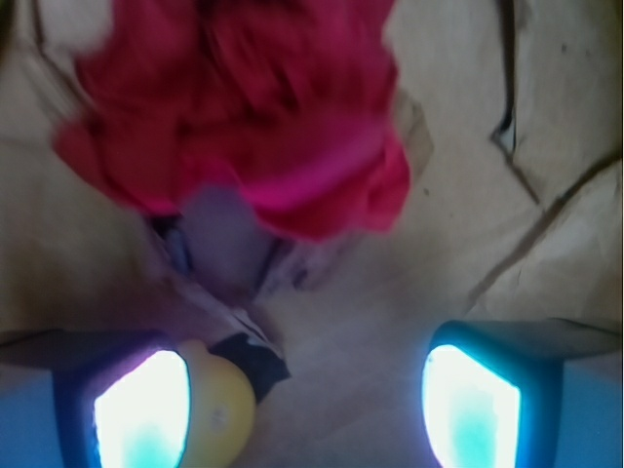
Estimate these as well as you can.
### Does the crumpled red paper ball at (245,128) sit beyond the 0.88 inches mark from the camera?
Yes

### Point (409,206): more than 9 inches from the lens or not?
No

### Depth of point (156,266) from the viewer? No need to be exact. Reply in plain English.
Looking through the camera, point (156,266) is about 3 inches away.

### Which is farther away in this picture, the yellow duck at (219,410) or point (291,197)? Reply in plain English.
Between the yellow duck at (219,410) and point (291,197), the object deeper in the scene is the yellow duck at (219,410).

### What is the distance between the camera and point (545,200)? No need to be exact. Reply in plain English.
Point (545,200) is at a depth of 4 inches.

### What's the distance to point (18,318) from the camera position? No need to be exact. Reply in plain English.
By my estimate, point (18,318) is 3 inches from the camera.

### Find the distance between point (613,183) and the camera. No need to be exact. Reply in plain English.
The distance between the lens and point (613,183) is 4 inches.

